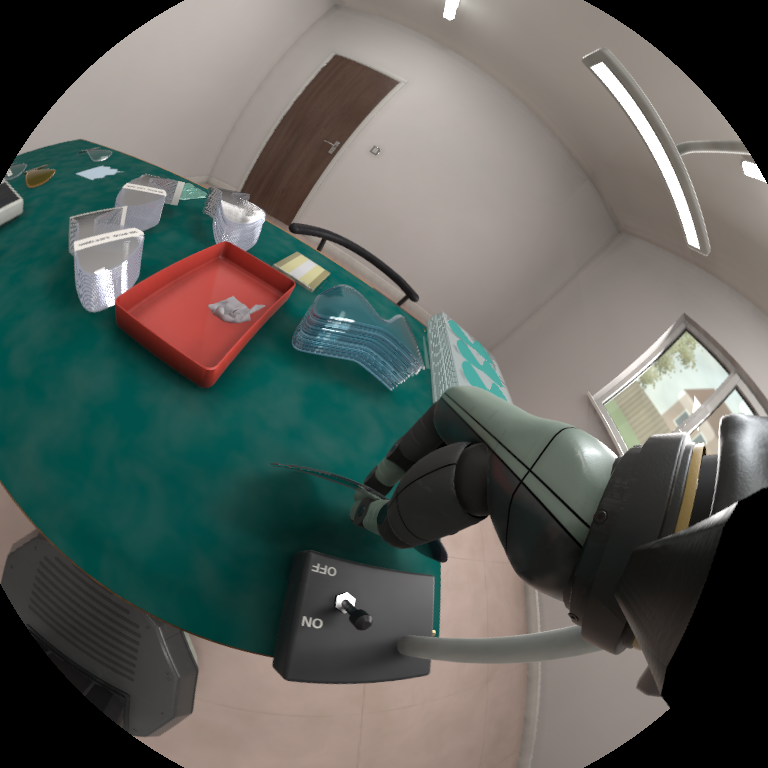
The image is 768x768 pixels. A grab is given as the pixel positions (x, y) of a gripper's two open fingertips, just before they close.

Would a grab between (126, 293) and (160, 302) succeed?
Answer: Yes

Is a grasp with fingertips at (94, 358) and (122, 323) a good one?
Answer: No

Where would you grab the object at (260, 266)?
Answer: [[142, 369], [162, 334]]

